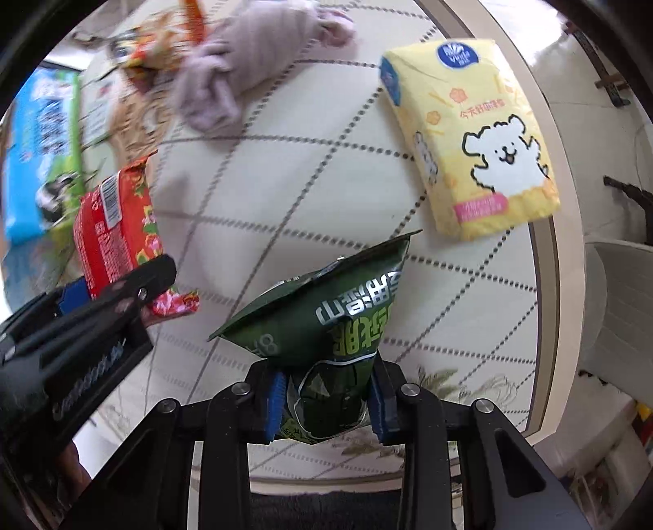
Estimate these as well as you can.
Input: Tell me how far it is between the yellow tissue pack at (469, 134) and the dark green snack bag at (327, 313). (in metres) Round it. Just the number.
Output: 0.09
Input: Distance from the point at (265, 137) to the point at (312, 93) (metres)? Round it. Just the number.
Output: 0.04
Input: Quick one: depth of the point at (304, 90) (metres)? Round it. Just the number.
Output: 0.12
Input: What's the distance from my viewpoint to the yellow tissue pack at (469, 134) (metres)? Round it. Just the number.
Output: 0.08
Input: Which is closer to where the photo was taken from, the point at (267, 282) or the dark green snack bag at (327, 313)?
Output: dark green snack bag at (327, 313)
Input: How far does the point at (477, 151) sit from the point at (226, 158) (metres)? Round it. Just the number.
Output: 0.14
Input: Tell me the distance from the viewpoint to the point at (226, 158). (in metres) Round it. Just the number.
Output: 0.14
